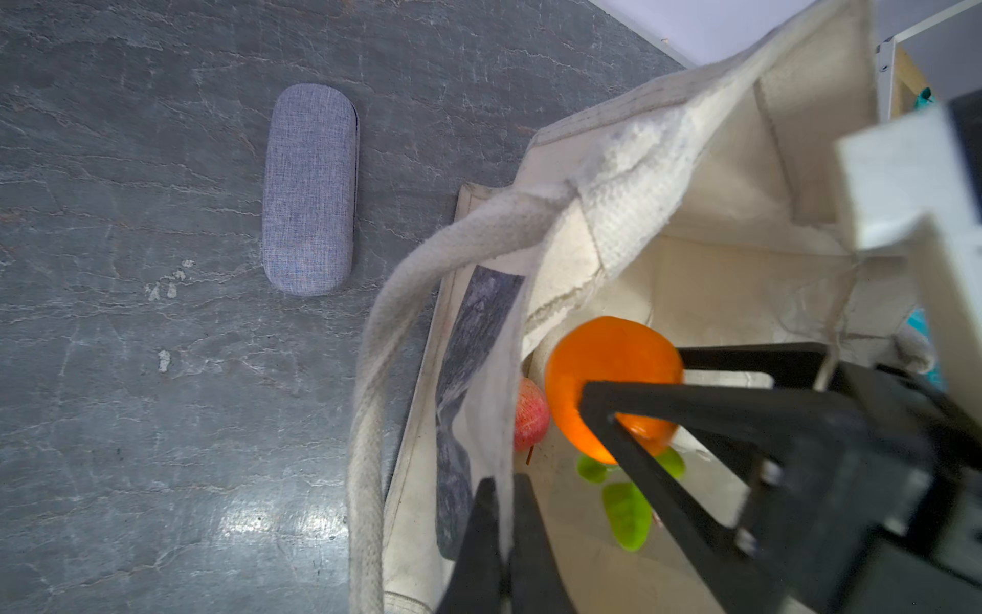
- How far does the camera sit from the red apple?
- 294mm.
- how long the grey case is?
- 158mm.
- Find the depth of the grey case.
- 267mm.
